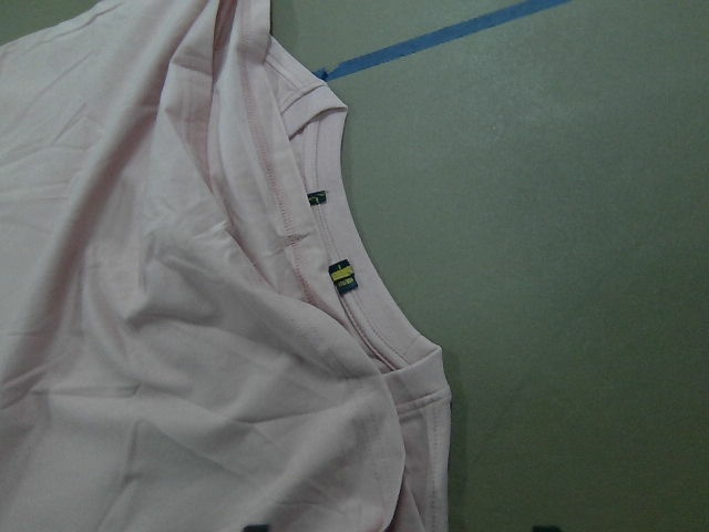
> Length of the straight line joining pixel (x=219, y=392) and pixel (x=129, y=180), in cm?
15.0 cm.
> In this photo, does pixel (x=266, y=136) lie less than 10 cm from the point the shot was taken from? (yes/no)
No.
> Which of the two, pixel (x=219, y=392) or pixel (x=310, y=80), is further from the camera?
Pixel (x=310, y=80).
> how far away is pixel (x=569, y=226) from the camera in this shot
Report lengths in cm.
26.0 cm.
